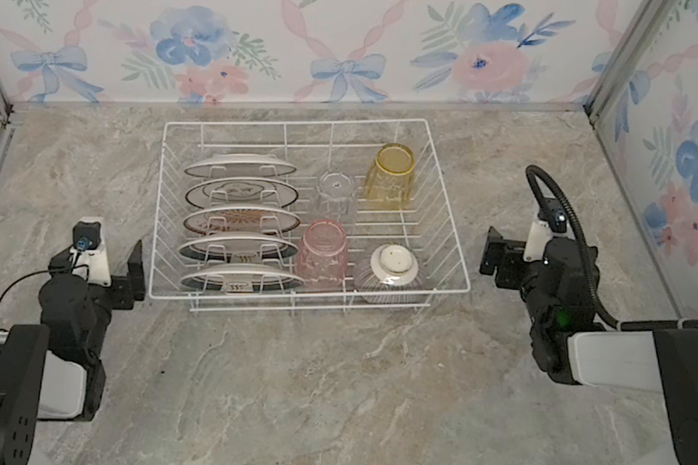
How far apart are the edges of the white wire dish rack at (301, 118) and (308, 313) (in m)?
0.394
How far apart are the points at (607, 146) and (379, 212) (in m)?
0.529
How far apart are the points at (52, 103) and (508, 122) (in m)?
0.904
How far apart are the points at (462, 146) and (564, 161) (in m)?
0.185
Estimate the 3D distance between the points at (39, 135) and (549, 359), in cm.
94.2
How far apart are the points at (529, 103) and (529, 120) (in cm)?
6.6
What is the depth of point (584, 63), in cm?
119.5
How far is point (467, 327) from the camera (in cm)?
94.2
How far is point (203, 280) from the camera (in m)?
0.915
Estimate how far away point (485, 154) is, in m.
1.159
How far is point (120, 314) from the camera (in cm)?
95.4
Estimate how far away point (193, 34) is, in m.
1.141
